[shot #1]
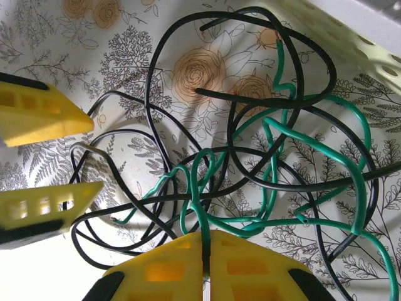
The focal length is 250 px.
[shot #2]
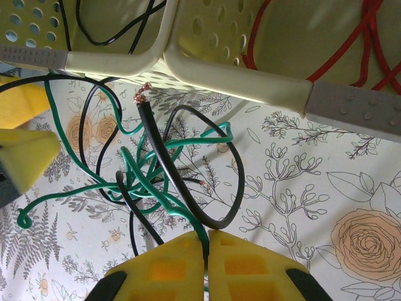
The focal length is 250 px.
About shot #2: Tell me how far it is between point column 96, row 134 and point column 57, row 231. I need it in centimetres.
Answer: 11.4
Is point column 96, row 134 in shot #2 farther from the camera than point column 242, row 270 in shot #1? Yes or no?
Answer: Yes
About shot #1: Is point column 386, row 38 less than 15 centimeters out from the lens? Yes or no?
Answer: Yes
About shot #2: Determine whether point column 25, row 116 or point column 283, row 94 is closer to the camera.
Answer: point column 283, row 94
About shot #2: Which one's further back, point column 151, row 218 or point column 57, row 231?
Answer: point column 57, row 231
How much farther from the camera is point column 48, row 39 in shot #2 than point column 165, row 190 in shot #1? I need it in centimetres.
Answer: 6.5
